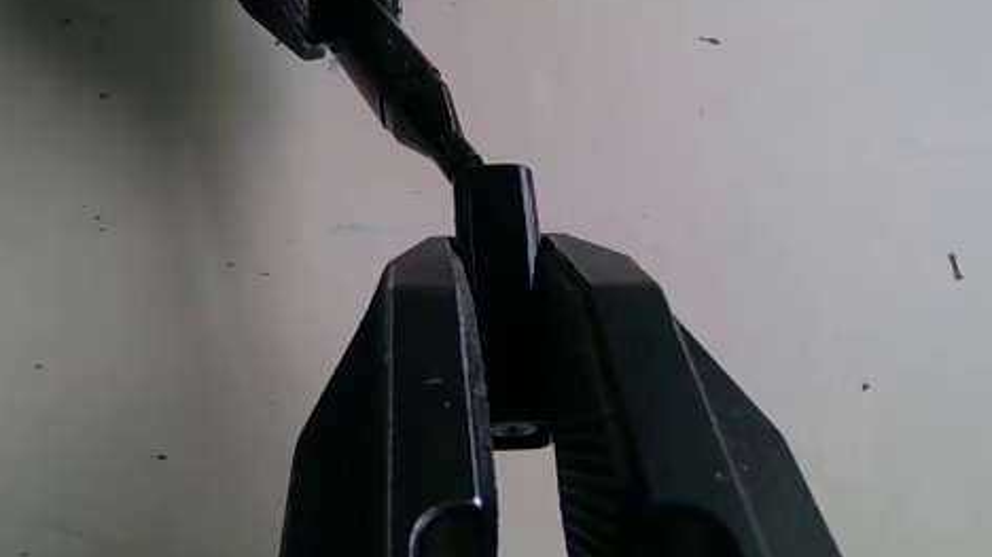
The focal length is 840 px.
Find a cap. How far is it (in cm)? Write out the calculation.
Pixel: (499, 242)
Edges: (494, 165), (511, 448)
Apparent size = √((511 − 494)² + (448 − 165)²) = 284 px
Real size ≈ 3.4 cm
Distance = focal length × real size / apparent size = 840 × 3.4 / 284 = 10.1 cm
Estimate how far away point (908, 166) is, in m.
0.173
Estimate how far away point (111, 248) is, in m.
0.144
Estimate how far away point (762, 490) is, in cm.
6.2
